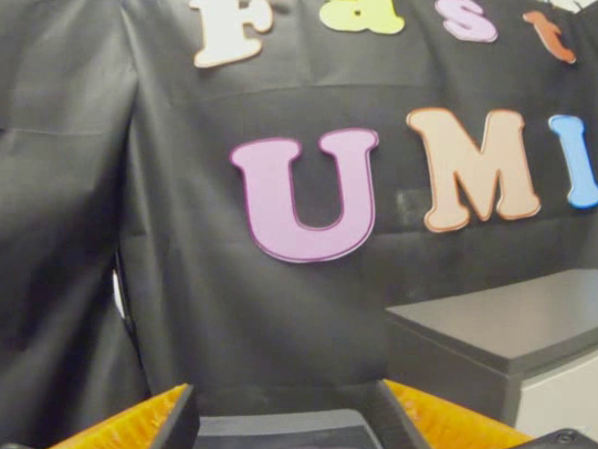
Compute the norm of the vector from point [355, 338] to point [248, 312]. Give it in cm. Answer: 22.9 cm
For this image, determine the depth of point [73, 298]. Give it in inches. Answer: 20.6 in
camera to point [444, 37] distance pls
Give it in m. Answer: 0.781 m
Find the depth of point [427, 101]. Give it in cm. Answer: 74.2 cm
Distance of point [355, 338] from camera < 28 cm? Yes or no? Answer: no
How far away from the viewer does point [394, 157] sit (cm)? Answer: 72.2 cm
